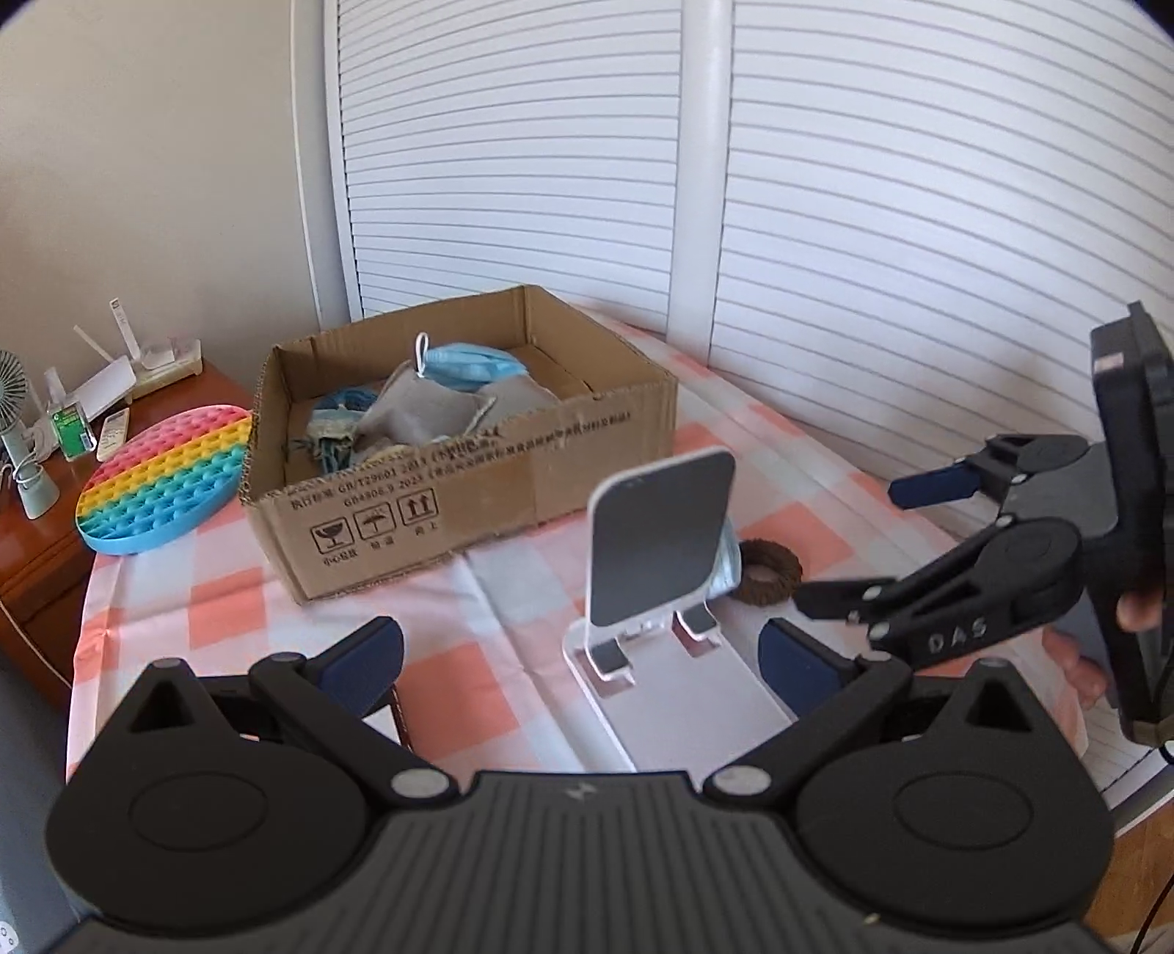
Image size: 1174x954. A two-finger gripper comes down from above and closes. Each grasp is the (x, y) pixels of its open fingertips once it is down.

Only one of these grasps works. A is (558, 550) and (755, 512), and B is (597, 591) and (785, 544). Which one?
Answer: A

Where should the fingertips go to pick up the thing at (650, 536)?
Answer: [[566, 559], [744, 502]]

